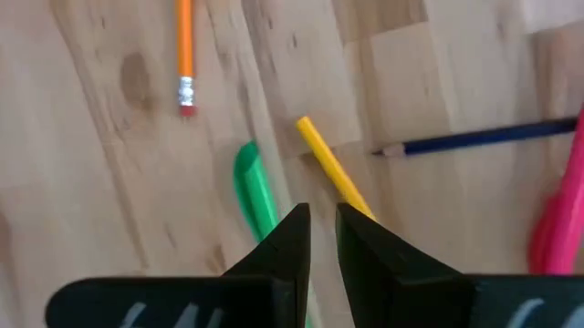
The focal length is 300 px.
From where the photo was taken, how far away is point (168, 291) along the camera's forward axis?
1.35 inches

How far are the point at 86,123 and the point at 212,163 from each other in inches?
2.88

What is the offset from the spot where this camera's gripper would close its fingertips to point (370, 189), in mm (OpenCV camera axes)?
(28, -5, 45)

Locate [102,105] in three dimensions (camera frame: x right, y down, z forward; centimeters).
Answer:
(-10.5, -3.2, 15.8)

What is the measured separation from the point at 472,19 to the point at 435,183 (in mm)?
83

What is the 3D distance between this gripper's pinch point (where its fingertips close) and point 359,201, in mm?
47

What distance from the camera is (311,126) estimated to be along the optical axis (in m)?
0.149

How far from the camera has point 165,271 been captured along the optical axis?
0.165m

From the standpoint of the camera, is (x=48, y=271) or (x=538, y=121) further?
(x=48, y=271)

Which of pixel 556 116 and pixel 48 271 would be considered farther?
pixel 48 271

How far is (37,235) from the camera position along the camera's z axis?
16.7cm

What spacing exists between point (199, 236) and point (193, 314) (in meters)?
0.135

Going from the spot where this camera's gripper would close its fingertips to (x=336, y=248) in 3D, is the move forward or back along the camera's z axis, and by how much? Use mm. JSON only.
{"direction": "forward", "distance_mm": 49}

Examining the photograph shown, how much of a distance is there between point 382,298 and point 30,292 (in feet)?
0.688

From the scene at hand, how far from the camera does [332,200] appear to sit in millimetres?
156

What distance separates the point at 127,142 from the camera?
160 mm

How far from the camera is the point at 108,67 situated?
0.513 feet

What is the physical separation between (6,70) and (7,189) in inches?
2.58

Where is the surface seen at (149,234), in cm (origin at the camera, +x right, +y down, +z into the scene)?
(-8.3, 3.9, 16.3)

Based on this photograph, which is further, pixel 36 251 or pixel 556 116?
pixel 36 251

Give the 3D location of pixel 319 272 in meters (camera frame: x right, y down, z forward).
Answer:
(0.012, 0.059, 0.160)

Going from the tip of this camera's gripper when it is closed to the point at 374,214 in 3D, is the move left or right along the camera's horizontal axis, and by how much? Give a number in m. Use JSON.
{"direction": "right", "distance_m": 0.030}

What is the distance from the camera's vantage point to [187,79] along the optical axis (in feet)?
0.490

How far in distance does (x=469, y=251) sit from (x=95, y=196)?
205mm

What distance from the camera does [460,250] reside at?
154mm
